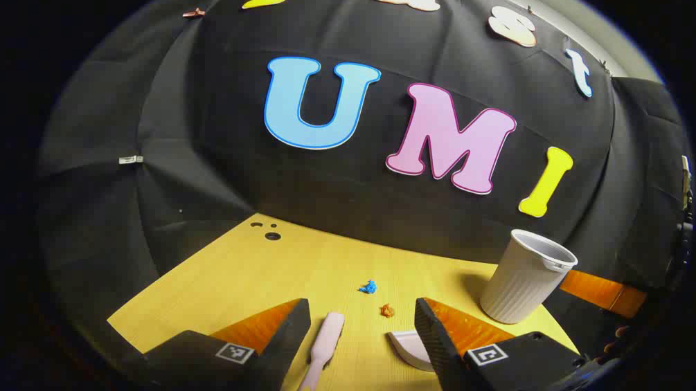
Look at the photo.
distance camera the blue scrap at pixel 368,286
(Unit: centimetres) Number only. 56.5
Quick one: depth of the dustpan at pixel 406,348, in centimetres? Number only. 34.2
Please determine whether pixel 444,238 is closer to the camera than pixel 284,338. No
